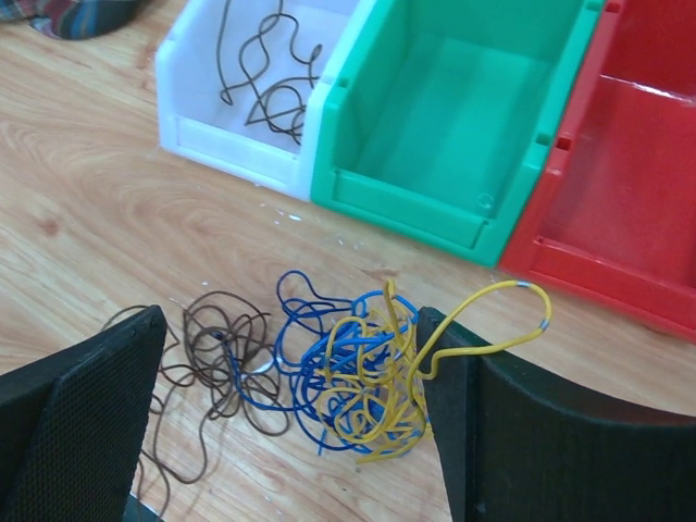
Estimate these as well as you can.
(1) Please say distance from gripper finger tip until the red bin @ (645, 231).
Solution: about 0.259 metres
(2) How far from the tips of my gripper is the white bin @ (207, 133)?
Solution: about 0.207 metres
